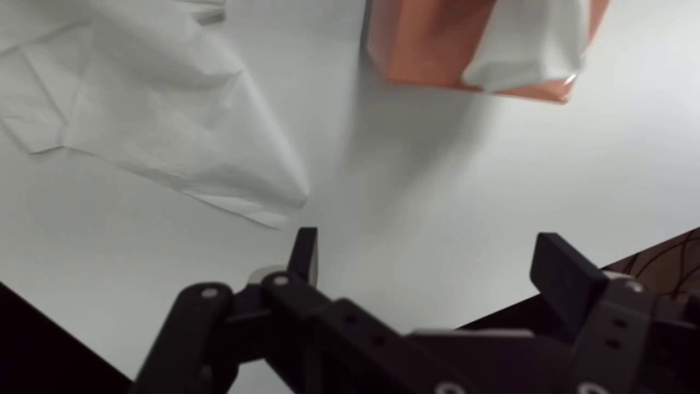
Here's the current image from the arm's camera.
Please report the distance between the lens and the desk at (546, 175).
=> 0.420 m.
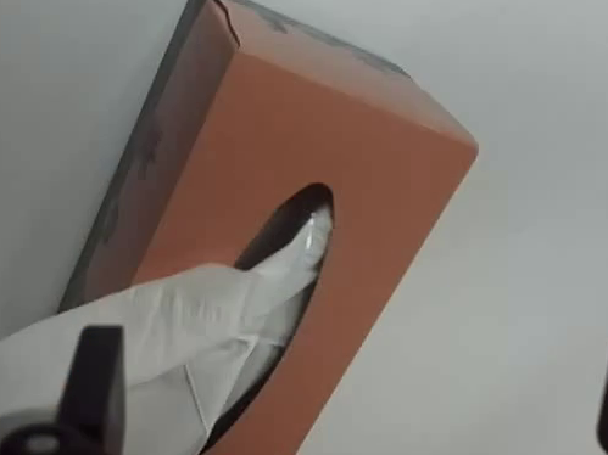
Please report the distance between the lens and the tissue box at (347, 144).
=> 0.373 m.
